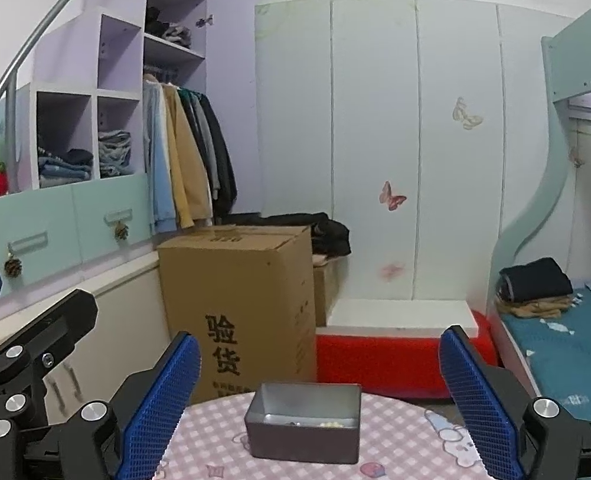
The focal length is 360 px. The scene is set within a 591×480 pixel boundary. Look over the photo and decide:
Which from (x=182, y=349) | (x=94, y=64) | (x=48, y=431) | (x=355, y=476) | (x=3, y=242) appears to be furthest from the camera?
(x=94, y=64)

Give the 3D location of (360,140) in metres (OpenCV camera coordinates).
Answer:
(0.298, -0.464, 1.637)

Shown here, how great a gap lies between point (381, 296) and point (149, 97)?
140.1 cm

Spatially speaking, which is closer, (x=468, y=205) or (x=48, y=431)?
(x=48, y=431)

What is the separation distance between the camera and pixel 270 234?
1.238m

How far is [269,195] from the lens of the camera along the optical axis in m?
1.812

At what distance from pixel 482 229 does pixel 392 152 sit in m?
0.560

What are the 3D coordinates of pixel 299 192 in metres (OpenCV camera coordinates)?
(0.019, -0.232, 1.770)

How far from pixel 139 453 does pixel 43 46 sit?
1.538 m

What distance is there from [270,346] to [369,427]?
688 mm

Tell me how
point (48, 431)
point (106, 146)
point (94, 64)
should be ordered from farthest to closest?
point (106, 146) > point (94, 64) > point (48, 431)

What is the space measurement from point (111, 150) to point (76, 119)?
7.33 inches

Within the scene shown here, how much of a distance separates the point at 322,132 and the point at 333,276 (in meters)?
0.679

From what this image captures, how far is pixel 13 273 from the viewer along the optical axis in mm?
716

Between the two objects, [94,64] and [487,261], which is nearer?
[94,64]

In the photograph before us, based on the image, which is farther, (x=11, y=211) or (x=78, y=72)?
(x=78, y=72)

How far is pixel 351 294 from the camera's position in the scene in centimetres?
181.8

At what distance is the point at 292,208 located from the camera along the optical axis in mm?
1797

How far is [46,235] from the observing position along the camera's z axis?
847mm

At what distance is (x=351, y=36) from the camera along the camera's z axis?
5.028ft

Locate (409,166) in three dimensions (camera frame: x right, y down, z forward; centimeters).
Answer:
(52.2, -33.9, 160.5)

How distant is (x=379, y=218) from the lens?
5.566ft

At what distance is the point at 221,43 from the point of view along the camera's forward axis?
1608mm
